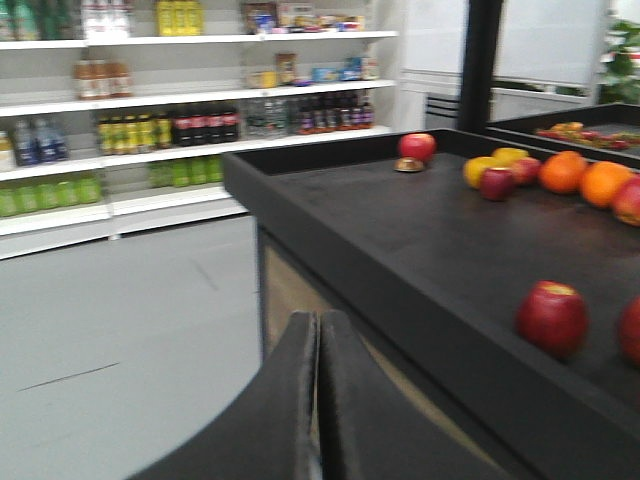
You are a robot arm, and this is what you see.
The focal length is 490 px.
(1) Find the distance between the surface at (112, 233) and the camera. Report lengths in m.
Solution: approximately 2.708 m
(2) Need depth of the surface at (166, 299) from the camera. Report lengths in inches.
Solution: approximately 82.3 in
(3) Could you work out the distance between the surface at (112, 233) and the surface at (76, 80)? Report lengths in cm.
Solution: approximately 82.3 cm
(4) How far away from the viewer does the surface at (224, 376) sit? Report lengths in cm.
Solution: approximately 160.6 cm
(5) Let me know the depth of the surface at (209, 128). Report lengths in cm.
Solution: approximately 293.5 cm
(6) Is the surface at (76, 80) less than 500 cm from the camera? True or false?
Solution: true
